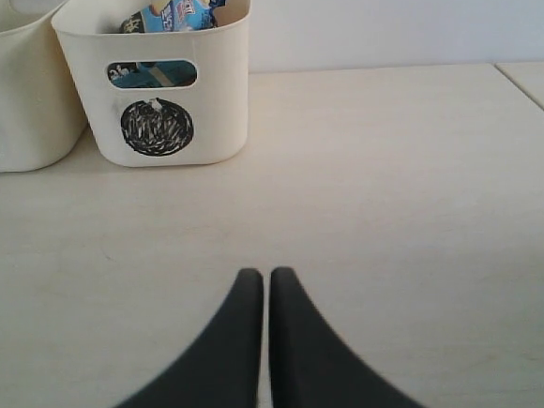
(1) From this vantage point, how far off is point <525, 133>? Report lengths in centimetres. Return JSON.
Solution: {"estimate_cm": 51.8}
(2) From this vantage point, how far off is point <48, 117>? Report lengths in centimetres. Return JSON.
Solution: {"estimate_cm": 45.1}
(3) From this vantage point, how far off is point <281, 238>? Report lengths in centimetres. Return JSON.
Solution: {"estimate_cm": 39.3}
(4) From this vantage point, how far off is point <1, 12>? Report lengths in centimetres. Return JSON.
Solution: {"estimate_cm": 58.5}
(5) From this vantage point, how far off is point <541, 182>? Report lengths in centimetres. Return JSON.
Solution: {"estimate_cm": 44.7}
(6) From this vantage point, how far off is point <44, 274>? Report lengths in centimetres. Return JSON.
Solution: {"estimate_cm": 36.8}
